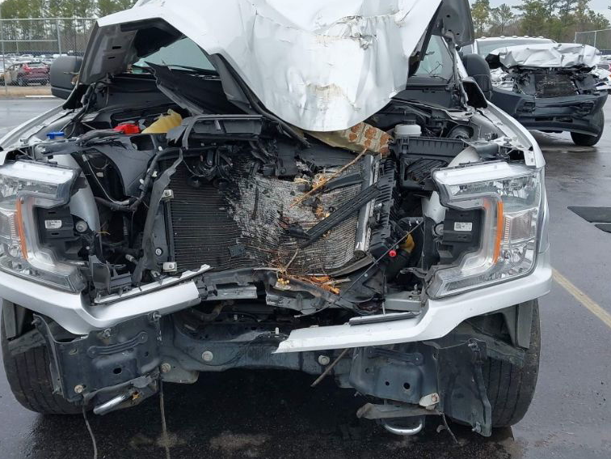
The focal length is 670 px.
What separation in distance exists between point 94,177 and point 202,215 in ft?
1.67

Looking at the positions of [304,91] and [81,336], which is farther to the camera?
[304,91]

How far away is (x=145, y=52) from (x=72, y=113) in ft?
2.14

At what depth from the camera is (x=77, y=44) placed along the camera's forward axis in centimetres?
2522

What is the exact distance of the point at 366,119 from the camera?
3273 millimetres

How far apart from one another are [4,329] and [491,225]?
216 centimetres

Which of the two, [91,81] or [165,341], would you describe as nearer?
[165,341]

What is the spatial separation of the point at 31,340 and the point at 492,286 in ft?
6.49

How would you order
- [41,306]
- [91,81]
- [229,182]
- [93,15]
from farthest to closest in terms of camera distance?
[93,15] > [91,81] > [229,182] > [41,306]

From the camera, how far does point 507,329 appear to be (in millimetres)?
2815

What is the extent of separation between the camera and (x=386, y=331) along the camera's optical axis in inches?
99.5

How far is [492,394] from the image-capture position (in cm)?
303

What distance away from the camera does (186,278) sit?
2678 millimetres

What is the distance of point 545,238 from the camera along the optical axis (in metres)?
2.73

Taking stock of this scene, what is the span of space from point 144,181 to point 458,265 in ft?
4.53

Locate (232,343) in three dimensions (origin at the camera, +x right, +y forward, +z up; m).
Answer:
(-0.31, 2.80, -0.48)

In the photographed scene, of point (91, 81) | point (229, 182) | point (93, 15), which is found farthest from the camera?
point (93, 15)

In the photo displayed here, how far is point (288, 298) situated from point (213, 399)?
101 cm

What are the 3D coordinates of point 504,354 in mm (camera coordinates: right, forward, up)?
(797, 2744, -501)

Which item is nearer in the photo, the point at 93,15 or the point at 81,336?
the point at 81,336

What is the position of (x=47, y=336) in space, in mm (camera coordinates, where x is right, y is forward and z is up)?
(-1036, 2636, -429)

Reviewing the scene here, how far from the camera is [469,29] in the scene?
12.5ft

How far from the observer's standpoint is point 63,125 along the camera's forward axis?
3.62 metres
